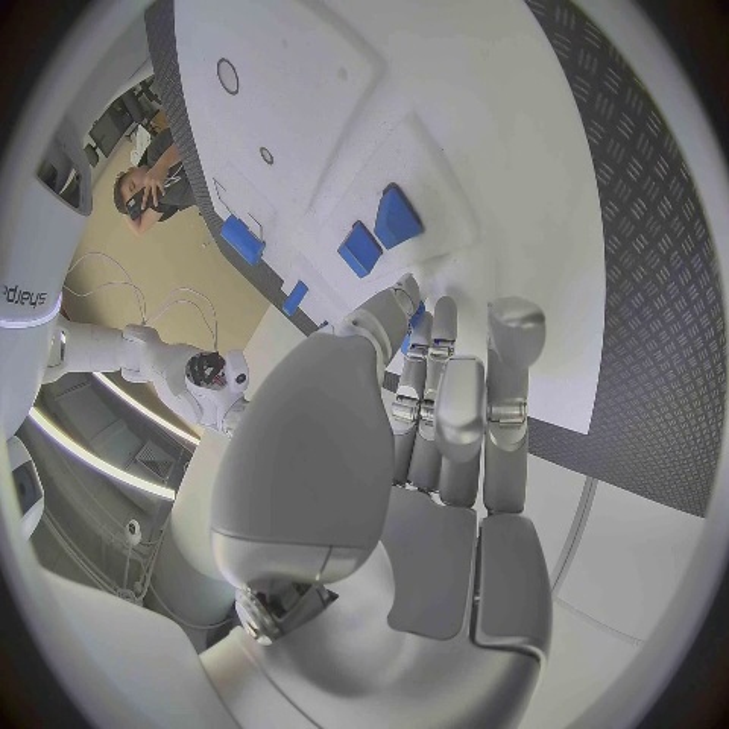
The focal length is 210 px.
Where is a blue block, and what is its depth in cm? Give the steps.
Location: (398, 220)
Opposite edges: (383, 196), (404, 240)
Apparent size = sqrt((404 - 383)^2 + (240 - 196)^2) = 49 px
Physical size: about 1.9 cm
Depth = focal length * physical size / apparent size = 210 * 1.9 / 49 = 8.1 cm
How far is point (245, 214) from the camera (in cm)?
16.8
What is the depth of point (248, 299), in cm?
193.5
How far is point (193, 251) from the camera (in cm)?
159.4
